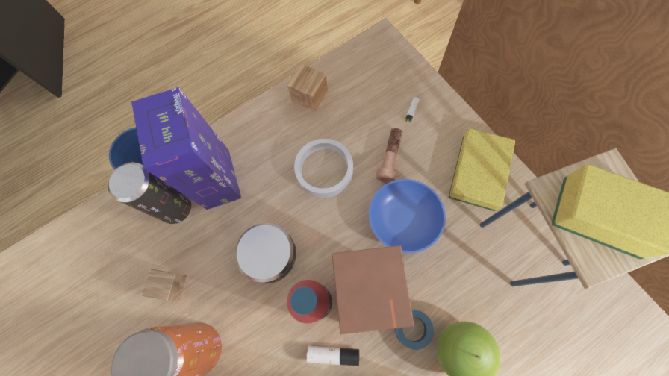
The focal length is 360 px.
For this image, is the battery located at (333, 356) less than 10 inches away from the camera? no
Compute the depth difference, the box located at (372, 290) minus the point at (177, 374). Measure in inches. around -2 inches
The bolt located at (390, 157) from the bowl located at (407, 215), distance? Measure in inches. around 4 inches
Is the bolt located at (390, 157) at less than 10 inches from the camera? no
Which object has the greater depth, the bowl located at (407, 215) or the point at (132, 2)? the point at (132, 2)
